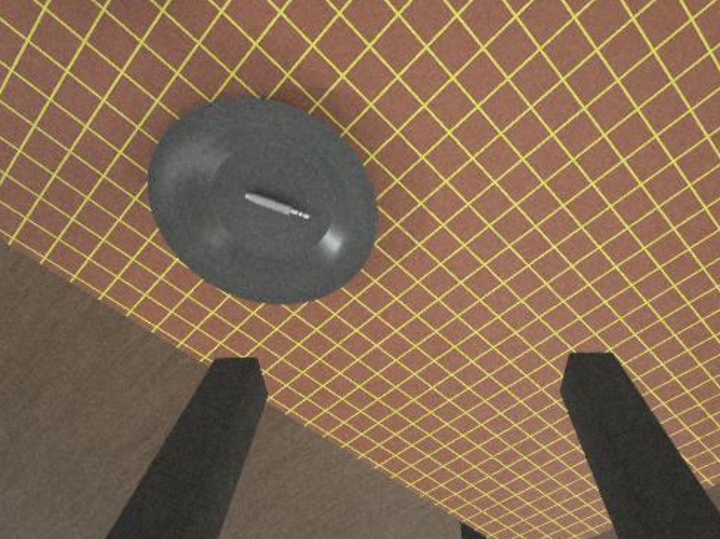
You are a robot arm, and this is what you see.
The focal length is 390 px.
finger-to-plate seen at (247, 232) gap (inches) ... 9.7
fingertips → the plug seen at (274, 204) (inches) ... 8.7
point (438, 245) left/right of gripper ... right
